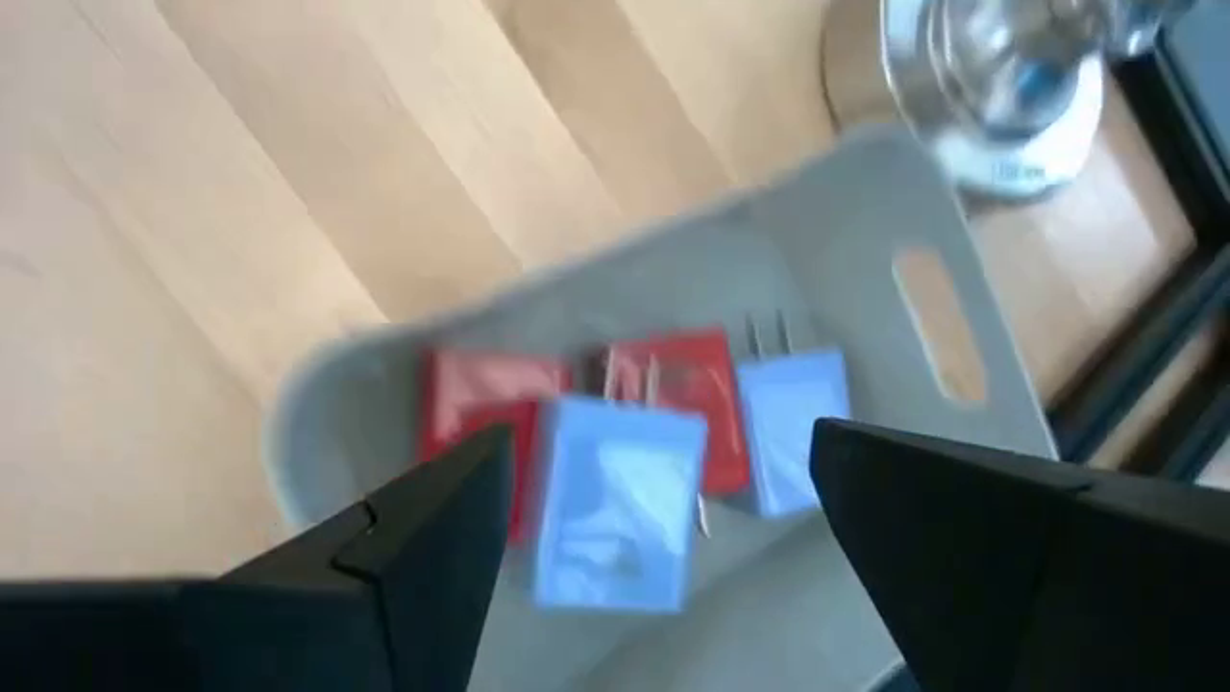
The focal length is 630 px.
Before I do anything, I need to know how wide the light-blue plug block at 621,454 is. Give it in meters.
0.044 meters
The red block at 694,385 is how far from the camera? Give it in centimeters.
20.9 centimeters
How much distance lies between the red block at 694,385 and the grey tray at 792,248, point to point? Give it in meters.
0.084 meters
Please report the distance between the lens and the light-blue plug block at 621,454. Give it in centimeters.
17.2 centimeters
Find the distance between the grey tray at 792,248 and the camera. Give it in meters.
0.255 meters
